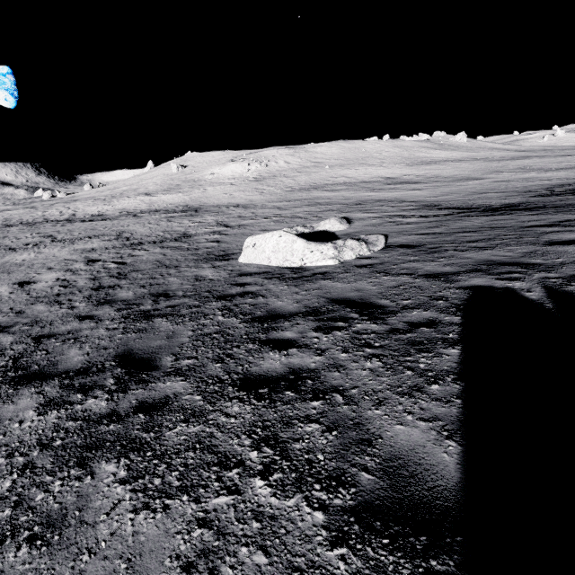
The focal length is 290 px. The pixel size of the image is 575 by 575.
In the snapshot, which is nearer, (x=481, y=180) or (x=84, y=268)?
(x=84, y=268)

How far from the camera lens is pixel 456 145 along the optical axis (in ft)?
237

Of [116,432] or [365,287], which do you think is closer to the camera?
[116,432]

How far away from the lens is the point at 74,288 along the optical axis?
10.7m

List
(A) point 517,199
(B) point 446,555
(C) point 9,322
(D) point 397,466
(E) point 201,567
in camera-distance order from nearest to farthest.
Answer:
(B) point 446,555 < (E) point 201,567 < (D) point 397,466 < (C) point 9,322 < (A) point 517,199

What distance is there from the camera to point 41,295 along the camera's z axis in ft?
34.0

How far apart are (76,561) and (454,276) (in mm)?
7286

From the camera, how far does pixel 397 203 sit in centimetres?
2333

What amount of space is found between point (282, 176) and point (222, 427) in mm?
52193

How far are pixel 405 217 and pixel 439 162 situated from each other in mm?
41913

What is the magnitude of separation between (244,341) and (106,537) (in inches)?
118

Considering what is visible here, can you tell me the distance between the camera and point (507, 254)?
752 cm

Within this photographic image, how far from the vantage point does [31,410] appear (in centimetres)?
391

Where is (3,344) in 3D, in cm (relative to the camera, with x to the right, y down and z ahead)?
(-637, 128, 644)

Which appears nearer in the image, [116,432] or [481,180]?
[116,432]

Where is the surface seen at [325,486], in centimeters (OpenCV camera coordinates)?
(30, 157, 227)

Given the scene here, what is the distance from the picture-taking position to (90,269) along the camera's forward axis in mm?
13359

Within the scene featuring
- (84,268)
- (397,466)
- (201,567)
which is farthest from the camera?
(84,268)

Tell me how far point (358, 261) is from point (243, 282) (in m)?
3.66

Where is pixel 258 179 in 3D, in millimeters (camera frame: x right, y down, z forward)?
(-5177, -19193, 50969)

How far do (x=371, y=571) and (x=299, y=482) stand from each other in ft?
2.46

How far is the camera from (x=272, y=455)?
2.63 metres

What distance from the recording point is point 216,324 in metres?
5.85
